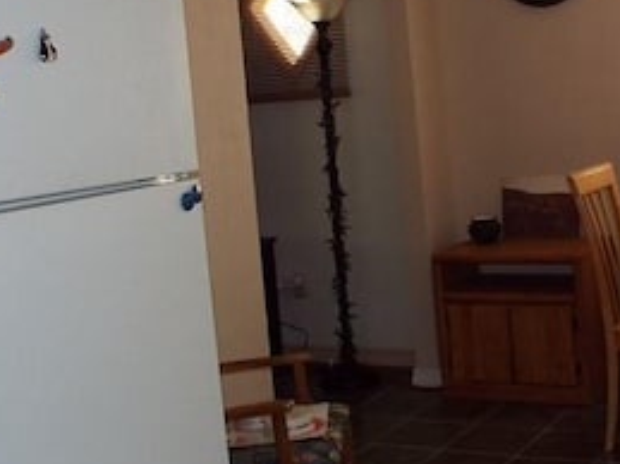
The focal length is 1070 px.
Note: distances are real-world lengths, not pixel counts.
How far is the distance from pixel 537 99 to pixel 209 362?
9.10ft

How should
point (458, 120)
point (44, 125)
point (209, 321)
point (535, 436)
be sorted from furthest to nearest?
point (458, 120) > point (535, 436) > point (209, 321) > point (44, 125)

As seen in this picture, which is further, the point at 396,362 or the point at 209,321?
the point at 396,362

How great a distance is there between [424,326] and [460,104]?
3.36ft

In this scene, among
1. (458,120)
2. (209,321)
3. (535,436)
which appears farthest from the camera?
(458,120)

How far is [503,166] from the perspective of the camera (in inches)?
189

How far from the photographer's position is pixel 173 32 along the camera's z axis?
7.27 ft

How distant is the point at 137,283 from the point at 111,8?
526 mm

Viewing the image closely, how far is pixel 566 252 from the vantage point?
13.9ft

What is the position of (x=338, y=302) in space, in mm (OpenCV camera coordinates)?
(143, 328, 5134)

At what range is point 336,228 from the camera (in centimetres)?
498

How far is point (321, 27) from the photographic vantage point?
4.80 m

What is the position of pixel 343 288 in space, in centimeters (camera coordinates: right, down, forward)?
(16, 26, 504)

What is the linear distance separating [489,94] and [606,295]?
1.34 metres

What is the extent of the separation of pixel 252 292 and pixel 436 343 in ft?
4.26

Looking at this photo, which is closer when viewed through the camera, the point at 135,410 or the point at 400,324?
the point at 135,410

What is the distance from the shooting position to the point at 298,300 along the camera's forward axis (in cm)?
534

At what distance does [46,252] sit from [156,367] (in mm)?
370

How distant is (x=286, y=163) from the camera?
5.27m

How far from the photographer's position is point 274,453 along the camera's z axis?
2808 millimetres

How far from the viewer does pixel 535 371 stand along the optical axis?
4339 millimetres

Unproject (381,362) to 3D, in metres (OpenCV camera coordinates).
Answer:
(0.35, 0.62, 5.20)
